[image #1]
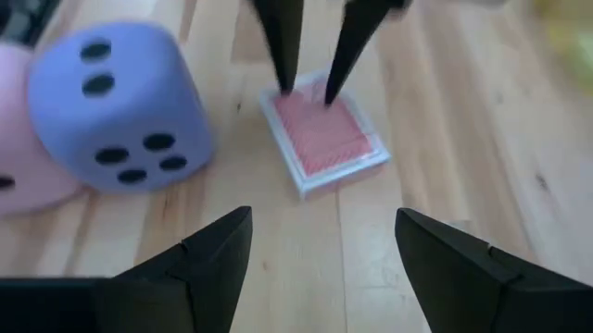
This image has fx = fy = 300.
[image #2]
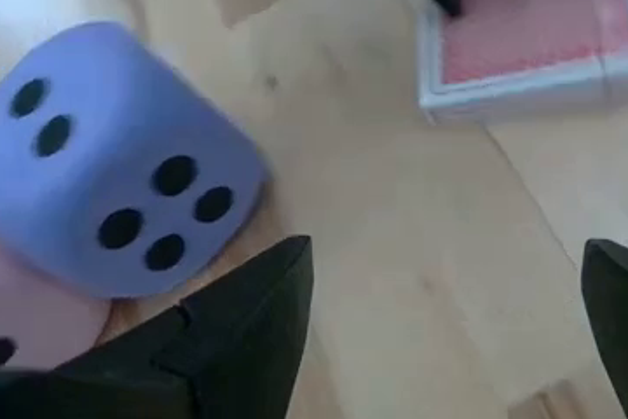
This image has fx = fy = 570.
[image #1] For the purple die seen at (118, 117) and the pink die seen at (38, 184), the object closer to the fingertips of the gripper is the purple die.
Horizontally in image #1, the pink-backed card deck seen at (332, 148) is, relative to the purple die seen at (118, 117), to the right.
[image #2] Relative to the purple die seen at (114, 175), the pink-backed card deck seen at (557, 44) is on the right in the image.
